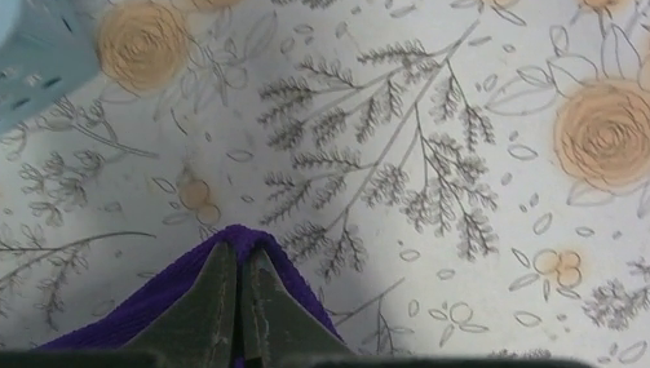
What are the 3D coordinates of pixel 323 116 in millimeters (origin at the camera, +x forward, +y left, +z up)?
(222, 2, 26)

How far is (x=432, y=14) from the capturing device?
221mm

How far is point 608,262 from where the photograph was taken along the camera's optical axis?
0.223 m

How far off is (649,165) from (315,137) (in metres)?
0.122

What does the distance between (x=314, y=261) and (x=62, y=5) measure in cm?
14.0

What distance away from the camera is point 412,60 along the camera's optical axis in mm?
222

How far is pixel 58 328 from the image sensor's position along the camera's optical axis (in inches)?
8.84

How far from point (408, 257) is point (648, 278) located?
0.281 feet

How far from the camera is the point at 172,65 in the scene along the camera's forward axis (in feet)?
0.729

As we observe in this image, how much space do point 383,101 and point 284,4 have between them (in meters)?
0.054

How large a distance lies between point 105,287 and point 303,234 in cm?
8.6

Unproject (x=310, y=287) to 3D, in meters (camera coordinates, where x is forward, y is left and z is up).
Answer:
(0.224, 0.007, -0.041)

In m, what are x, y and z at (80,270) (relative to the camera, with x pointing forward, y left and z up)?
(0.224, 0.103, -0.037)

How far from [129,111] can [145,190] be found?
0.033m

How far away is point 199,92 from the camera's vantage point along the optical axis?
0.729 feet

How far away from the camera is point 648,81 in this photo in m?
0.221

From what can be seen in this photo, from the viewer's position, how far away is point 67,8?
21.3cm

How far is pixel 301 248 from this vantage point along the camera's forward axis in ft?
0.734
